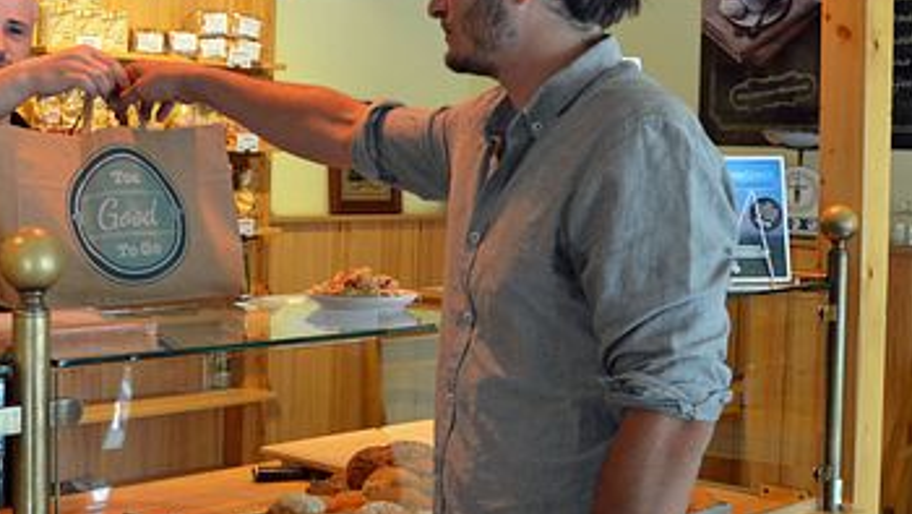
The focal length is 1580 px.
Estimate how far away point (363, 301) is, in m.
2.197
